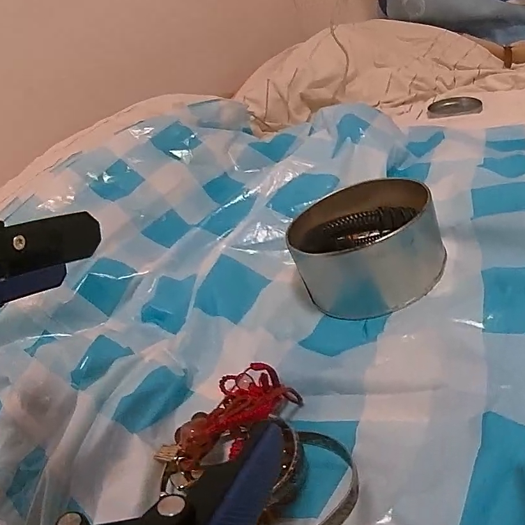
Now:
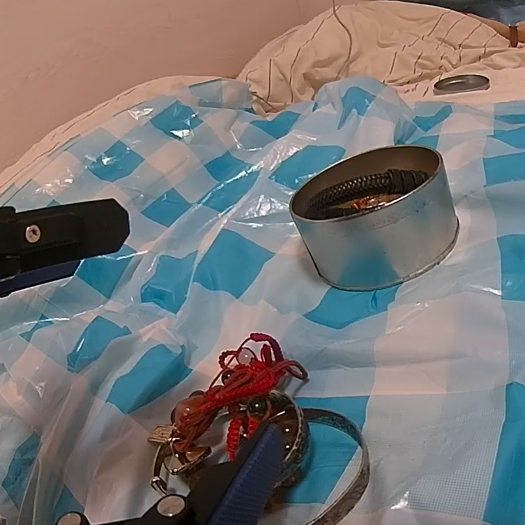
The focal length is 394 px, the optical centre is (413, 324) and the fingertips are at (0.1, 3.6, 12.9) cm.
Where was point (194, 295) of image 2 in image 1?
[195, 320]
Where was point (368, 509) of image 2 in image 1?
[357, 523]
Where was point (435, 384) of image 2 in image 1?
[419, 411]
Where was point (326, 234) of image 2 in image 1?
[320, 266]
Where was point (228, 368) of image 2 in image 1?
[228, 393]
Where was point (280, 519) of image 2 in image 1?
out of view
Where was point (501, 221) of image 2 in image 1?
[486, 254]
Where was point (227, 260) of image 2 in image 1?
[226, 287]
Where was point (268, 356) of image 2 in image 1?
[266, 382]
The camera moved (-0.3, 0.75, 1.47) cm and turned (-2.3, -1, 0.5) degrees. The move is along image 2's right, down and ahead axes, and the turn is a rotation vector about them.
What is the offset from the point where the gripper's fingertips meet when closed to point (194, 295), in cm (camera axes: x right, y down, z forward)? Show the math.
Same point in image 1: (195, 320)
Lens distortion: too large to triangulate
Estimated depth ≈ 22.1 cm
Right of the camera ≈ -13.8 cm
Down from the camera ≈ -1.8 cm
Offset = (right, down, depth) − fingertips = (-13.8, -1.8, 22.1) − (0.1, 3.6, 12.9) = (-13.9, -5.4, 9.2) cm
Between the fingers? no
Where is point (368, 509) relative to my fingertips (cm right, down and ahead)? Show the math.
Same point in image 1: (357, 523)
Lens distortion: too large to triangulate
Estimated depth ≈ 11.4 cm
Right of the camera ≈ -1.4 cm
Down from the camera ≈ 5.8 cm
Offset = (right, down, depth) − fingertips = (-1.4, 5.8, 11.4) − (0.1, 3.6, 12.9) = (-1.5, 2.2, -1.5) cm
Between the fingers? maybe
